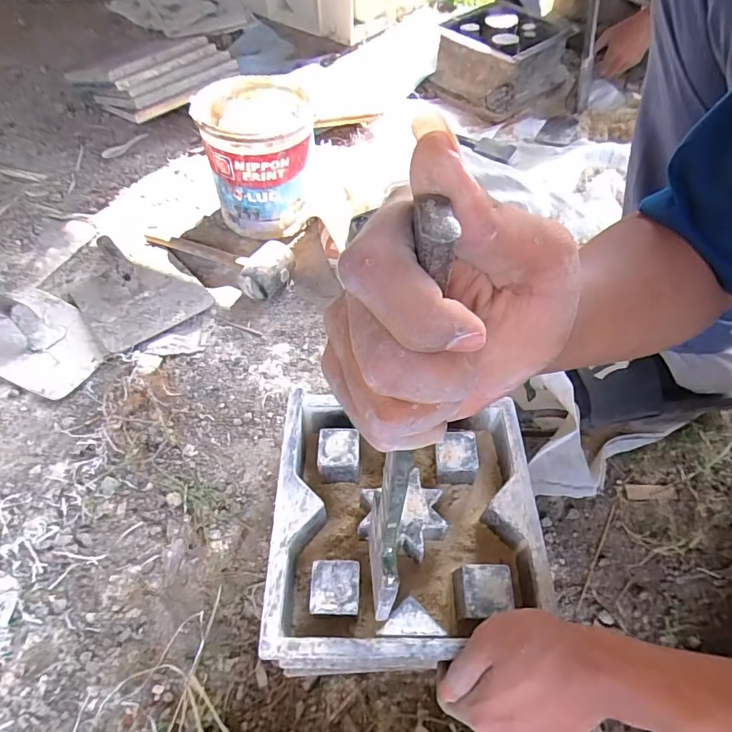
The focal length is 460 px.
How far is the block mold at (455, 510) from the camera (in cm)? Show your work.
Edges: (262, 596), (554, 596)
Real size ≈ 26.8 cm
Size in pixels = 554 - 262 = 292 px
Distance from the camera = focal length × real size / size in pixels = 460 × 26.8 / 292 = 42.2 cm
